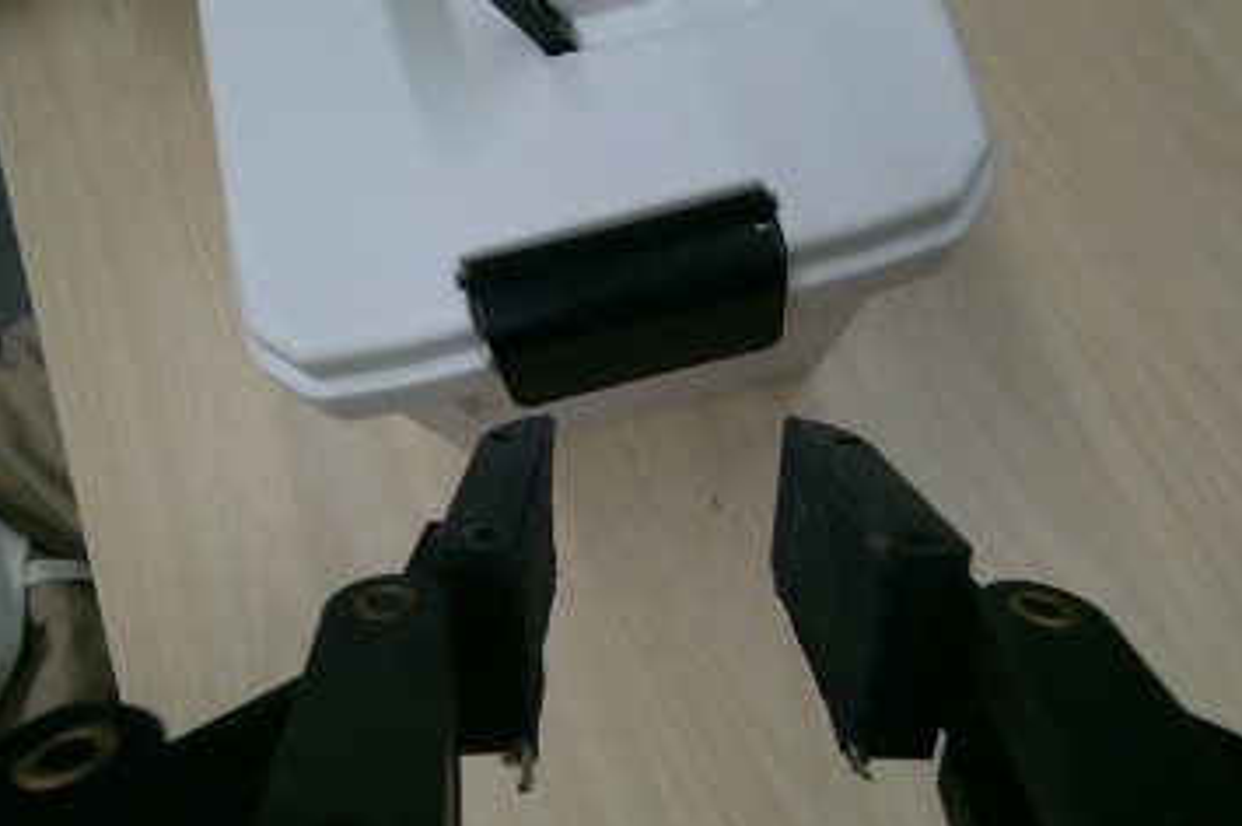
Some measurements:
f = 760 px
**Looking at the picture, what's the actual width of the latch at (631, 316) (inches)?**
Around 1.4 inches.

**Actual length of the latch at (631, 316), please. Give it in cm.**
Around 6.7 centimeters.

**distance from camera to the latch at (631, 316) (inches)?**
Around 6.5 inches.

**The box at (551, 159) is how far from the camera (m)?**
Around 0.169 meters.

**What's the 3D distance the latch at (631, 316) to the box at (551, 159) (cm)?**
Around 4.0 centimeters.

